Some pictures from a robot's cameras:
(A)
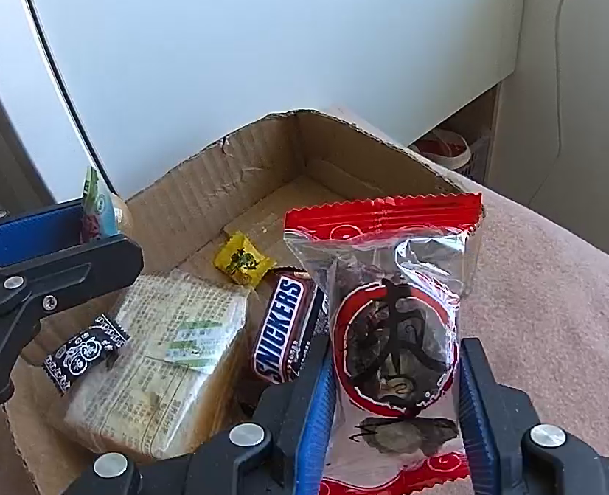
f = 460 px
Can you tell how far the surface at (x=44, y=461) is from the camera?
The surface at (x=44, y=461) sits about 7.0 inches away.
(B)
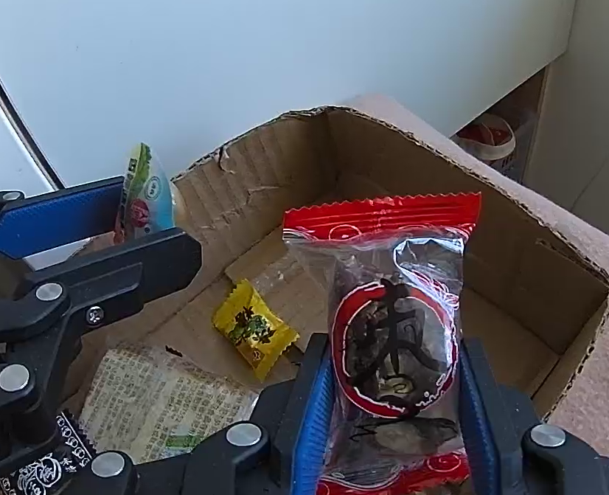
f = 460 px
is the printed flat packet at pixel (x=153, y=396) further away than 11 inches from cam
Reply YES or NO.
NO
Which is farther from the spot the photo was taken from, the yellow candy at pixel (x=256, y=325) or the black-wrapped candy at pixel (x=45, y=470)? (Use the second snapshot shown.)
That's the yellow candy.
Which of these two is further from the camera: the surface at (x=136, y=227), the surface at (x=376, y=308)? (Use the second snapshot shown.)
Farther: the surface at (x=136, y=227)
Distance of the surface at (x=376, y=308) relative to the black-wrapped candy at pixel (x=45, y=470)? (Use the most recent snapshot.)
Around 5.6 inches, point to point.
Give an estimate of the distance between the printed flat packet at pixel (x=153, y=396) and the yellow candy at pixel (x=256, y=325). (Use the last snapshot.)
About 2.3 inches, straight-line.
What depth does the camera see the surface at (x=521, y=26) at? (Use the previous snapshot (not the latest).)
The depth is 22.8 inches.
